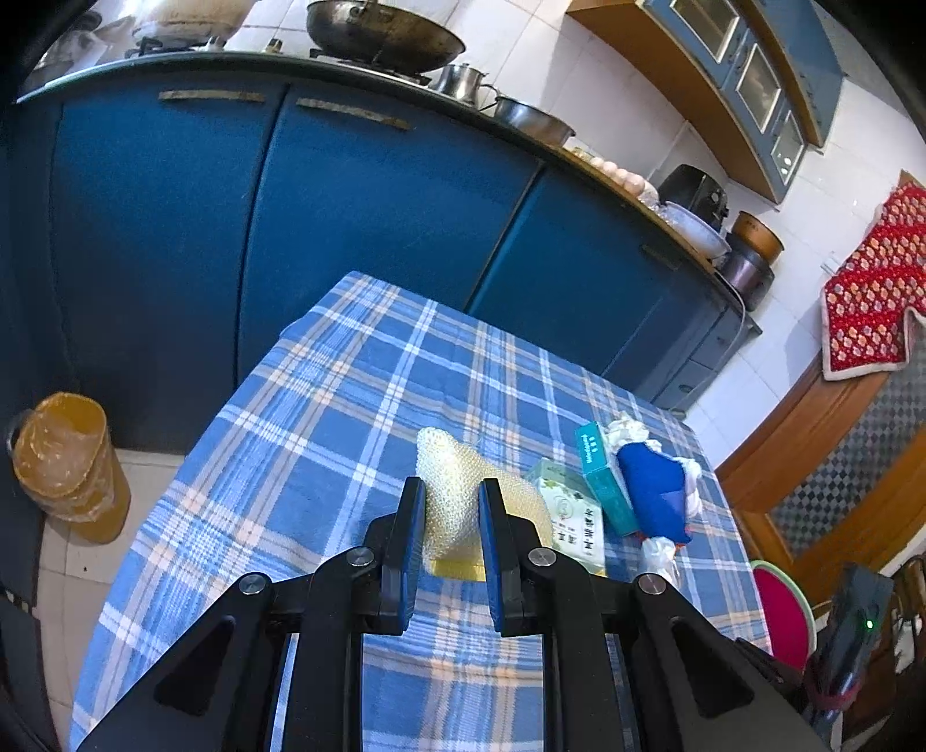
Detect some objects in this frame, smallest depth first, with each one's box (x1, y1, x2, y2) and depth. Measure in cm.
1. white green box: [526, 458, 605, 576]; 22.3 cm
2. teal box: [575, 422, 640, 536]; 22.5 cm
3. blue cloth pouch: [616, 443, 691, 544]; 22.6 cm
4. egg: [624, 174, 646, 197]; 57.0 cm
5. metal pot: [493, 94, 575, 147]; 61.6 cm
6. metal pot: [659, 202, 731, 260]; 66.9 cm
7. black air fryer: [657, 164, 729, 231]; 79.9 cm

